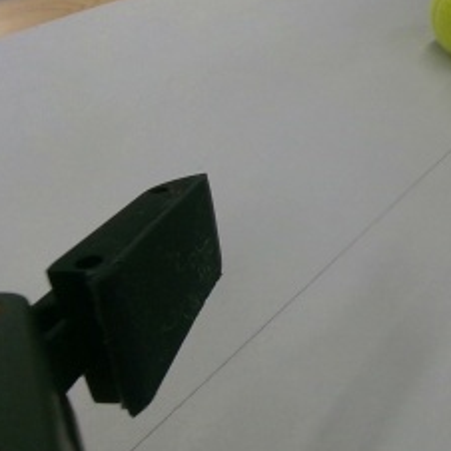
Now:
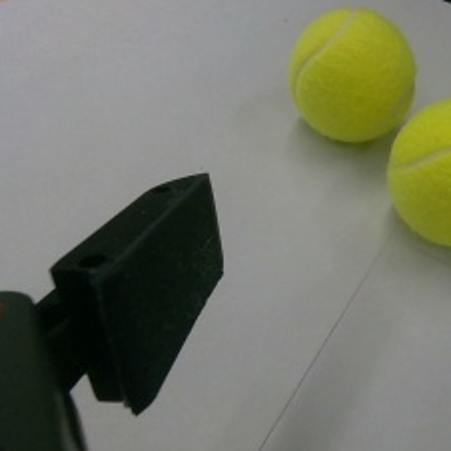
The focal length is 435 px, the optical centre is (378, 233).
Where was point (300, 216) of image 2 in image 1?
[429, 95]
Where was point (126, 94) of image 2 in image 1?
[316, 20]
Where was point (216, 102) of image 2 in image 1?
[374, 29]
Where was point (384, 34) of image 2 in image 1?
out of view
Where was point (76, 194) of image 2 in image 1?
[289, 67]
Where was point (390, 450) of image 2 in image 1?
out of view
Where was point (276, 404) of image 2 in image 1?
[411, 181]
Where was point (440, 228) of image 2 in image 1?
out of view
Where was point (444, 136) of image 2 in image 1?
out of view
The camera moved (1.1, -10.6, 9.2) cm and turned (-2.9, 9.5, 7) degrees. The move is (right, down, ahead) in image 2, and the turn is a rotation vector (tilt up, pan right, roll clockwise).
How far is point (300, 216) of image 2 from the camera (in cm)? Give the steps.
Same point in image 1: (429, 95)
Lens distortion: small
Without the rotation = (429, 95) rotated by (2.9, -9.5, -7) degrees = (338, 70)
Shift in y = 70 - 216 = -146 px
Pixels from centre = 70 - 233 = -163 px
Depth = (focal length * move down - pixels from centre * move ahead) / shift = (435 * (-10.6) - (-163) * 9.2) / (-146) = (-4611 - (-1499.6)) / (-146) = -3111.4 / (-146) = 21.3 cm
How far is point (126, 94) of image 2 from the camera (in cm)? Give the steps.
Same point in image 1: (316, 20)
Lens distortion: small
Without the rotation = (316, 20) rotated by (2.9, -9.5, -7) degrees = (208, -4)
Shift in y = -4 - 94 = -98 px
Pixels from centre = -4 - 233 = -237 px
Depth = (focal length * move down - pixels from centre * move ahead) / shift = (435 * (-10.6) - (-237) * 9.2) / (-98) = (-4611 - (-2180.4)) / (-98) = -2430.6 / (-98) = 24.8 cm
